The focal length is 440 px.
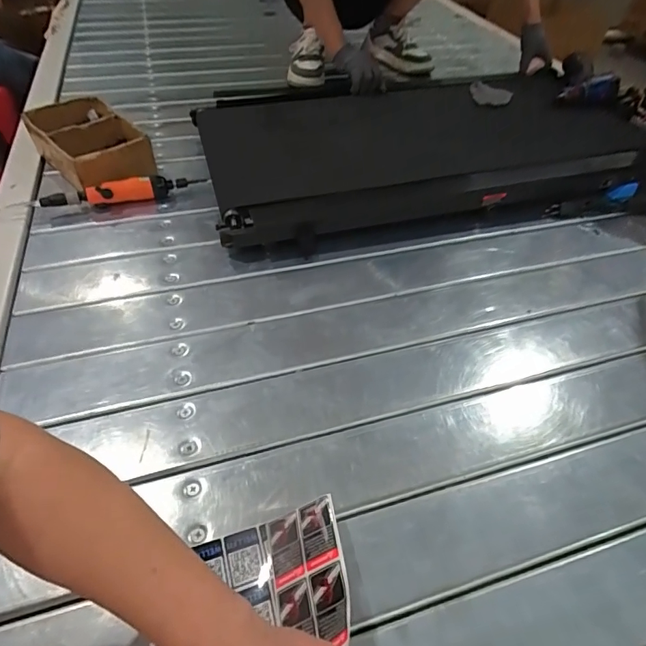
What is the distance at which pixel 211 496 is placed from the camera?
1.584 feet

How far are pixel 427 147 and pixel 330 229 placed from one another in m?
0.581

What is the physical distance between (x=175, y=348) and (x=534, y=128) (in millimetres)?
1073

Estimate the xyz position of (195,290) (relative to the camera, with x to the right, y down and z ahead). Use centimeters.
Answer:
(-20.6, -5.2, 70.4)

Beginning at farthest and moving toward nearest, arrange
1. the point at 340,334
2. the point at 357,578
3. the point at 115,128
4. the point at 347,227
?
the point at 115,128, the point at 347,227, the point at 340,334, the point at 357,578

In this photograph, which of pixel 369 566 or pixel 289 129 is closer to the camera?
pixel 369 566

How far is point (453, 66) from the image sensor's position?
150.5 centimetres

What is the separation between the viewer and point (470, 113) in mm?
1120

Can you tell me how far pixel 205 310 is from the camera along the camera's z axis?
26.44 inches

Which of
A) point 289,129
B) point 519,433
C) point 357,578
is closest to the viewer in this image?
point 357,578

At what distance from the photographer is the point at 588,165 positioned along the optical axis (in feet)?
2.908

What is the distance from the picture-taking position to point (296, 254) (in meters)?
0.764

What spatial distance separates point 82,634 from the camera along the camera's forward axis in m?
0.397

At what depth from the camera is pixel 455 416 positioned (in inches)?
22.18

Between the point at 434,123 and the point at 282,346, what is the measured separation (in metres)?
0.872

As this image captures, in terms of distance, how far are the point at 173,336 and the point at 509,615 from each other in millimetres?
525

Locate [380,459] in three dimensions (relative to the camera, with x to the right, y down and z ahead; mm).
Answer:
(68, 164, 523)

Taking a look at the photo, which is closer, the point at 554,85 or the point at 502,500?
the point at 502,500

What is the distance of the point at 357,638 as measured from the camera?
1.328 ft

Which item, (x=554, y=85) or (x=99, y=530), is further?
(x=554, y=85)

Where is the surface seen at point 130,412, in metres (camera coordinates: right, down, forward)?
(-0.241, 0.112, 0.545)

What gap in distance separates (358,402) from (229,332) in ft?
0.733

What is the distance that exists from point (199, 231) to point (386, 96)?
64.9cm
